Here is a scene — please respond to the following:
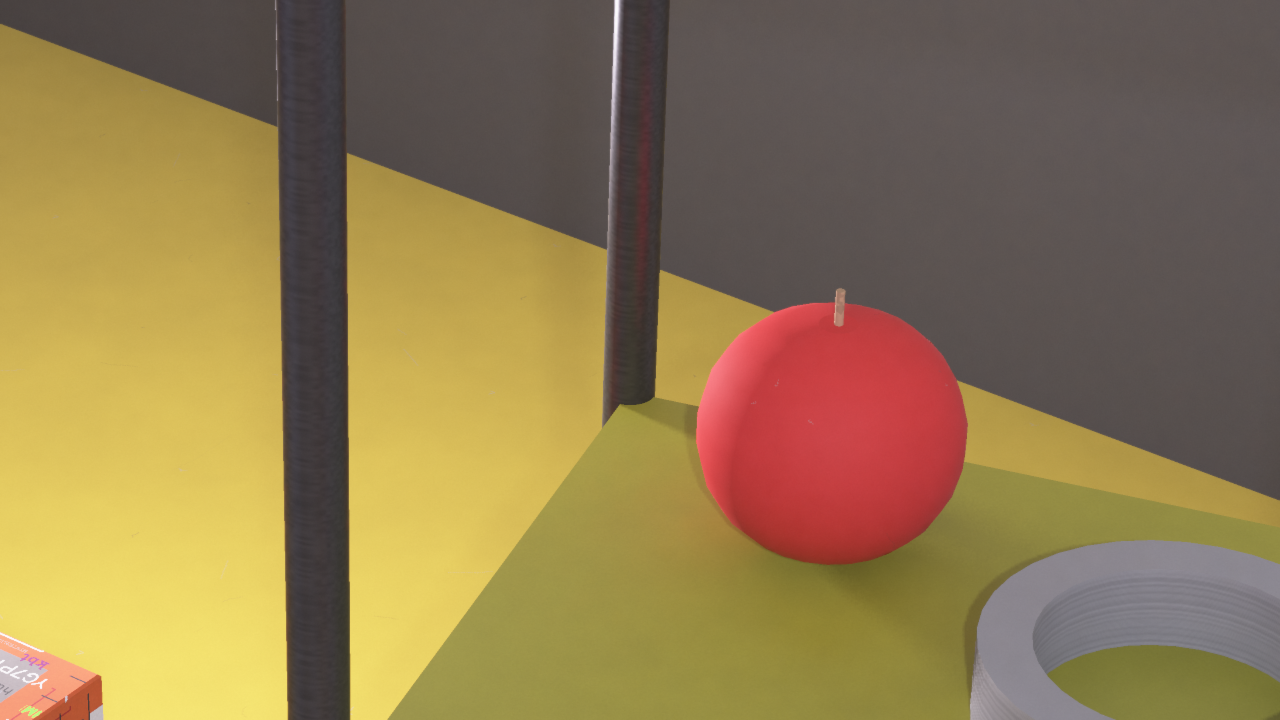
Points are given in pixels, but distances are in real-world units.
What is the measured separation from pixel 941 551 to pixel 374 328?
0.745 metres

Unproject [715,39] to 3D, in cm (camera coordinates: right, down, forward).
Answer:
(3.4, -14.5, 177.6)

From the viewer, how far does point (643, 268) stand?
1.124 meters

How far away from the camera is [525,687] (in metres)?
1.018

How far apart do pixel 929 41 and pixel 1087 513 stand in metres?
0.629

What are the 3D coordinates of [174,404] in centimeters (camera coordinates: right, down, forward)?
(-20.6, 2.0, 172.9)

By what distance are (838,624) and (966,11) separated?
68.0cm

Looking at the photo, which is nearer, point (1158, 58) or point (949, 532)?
point (949, 532)

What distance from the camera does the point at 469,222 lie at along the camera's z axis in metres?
1.888

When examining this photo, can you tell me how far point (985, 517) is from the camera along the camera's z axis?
1098 millimetres

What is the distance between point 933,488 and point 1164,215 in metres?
0.641

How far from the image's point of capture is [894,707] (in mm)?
1015

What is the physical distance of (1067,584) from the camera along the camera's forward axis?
1.024 meters

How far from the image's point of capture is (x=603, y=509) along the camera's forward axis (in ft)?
3.593

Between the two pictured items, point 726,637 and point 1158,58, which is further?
point 1158,58

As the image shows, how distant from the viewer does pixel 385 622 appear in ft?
5.195

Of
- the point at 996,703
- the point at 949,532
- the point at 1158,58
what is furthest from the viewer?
the point at 1158,58

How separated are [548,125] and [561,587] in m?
0.818

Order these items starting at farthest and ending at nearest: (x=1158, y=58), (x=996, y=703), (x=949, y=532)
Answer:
(x=1158, y=58) > (x=949, y=532) > (x=996, y=703)

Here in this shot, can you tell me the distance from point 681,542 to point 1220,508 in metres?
0.644

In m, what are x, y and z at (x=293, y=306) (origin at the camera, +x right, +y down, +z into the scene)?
(-0.079, -0.012, 0.891)

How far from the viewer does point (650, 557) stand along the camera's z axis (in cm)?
107.4

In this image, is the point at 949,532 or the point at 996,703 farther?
the point at 949,532
